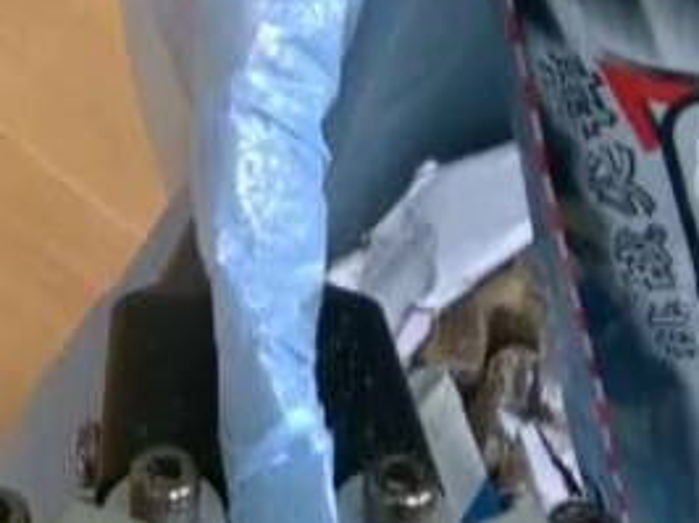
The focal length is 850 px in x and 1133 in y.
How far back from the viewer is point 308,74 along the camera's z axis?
10.9 cm

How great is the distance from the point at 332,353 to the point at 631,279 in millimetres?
47

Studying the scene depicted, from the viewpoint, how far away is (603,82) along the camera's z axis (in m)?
0.12

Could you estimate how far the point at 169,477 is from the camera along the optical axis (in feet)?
0.32

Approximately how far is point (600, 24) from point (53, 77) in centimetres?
41.9

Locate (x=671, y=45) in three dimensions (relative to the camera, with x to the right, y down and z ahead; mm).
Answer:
(38, -20, 115)

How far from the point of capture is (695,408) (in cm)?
14.2

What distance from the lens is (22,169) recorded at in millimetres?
454

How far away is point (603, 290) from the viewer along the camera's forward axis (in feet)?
0.46

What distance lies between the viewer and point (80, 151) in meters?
0.47

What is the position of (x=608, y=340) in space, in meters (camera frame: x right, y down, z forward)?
(0.039, 0.009, 0.145)

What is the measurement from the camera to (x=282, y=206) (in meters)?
0.10

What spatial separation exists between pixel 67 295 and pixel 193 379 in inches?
14.01

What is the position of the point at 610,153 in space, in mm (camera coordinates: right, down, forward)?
(35, -11, 126)

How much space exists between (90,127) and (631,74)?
404 mm

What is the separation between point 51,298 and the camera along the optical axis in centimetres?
43.7

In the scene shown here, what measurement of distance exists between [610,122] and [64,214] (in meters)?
0.38
